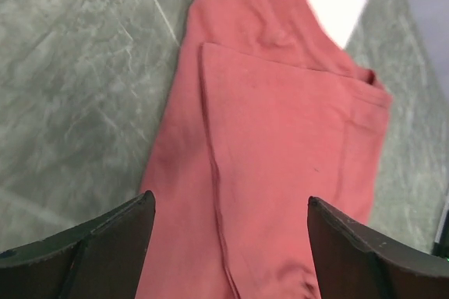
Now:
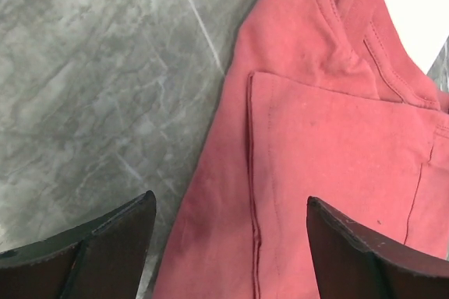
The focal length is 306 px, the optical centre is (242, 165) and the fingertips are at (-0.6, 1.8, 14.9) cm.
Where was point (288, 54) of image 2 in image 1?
[229, 29]
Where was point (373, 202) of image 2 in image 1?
[310, 153]
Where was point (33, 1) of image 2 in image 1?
out of view
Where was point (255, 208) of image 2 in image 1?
[212, 150]
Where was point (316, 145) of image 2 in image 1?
[259, 103]
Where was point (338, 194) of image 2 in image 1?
[280, 145]
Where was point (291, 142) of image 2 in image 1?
[238, 101]
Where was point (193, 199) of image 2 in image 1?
[161, 144]
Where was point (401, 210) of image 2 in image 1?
[333, 160]
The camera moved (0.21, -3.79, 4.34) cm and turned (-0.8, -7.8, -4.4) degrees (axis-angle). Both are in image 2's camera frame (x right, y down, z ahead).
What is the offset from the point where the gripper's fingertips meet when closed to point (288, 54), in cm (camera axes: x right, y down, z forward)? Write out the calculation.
Match in image 1: (229, 29)
Lens distortion: small
Corrected for the turn = (229, 29) rotated by (0.8, 7.8, 4.4) degrees = (282, 24)
Parallax in y = 24 - 54 = -30 px
Pixels from centre = 24 - 165 = -141 px
Depth = (focal length × move down - pixels from centre × move ahead) / parallax = (306 × (-3.79) - (-141) × 4.34) / (-30) = (-1159.74 - (-611.94)) / (-30) = -547.8 / (-30) = 18.3 cm
Right of the camera = (x - centre x) × depth / focal length = (288 - 242) × 18.3 / 306 = 2.8 cm
Down from the camera = (y - centre y) × depth / focal length = (54 - 165) × 18.3 / 306 = -6.6 cm
From the fingertips = (right, down, depth) - fingertips = (2.8, -6.6, 18.3) - (-0.6, 1.8, 14.9) = (3.4, -8.4, 3.4) cm
Between the fingers? no
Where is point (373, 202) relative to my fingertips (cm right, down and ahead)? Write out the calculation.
Match in image 1: (310, 153)
Lens distortion: small
Corrected for the turn = (310, 153) rotated by (0.8, 7.8, 4.4) degrees = (356, 155)
Parallax in y = 155 - 202 = -47 px
Pixels from centre = 155 - 165 = -10 px
Depth = (focal length × move down - pixels from centre × move ahead) / parallax = (306 × (-3.79) - (-10) × 4.34) / (-47) = (-1159.74 - (-43.4)) / (-47) = -1116.34 / (-47) = 23.8 cm
Right of the camera = (x - centre x) × depth / focal length = (373 - 242) × 23.8 / 306 = 10.2 cm
Down from the camera = (y - centre y) × depth / focal length = (202 - 165) × 23.8 / 306 = 2.9 cm
From the fingertips = (right, down, depth) - fingertips = (10.2, 2.9, 23.8) - (-0.6, 1.8, 14.9) = (10.8, 1.1, 8.9) cm
Between the fingers? no
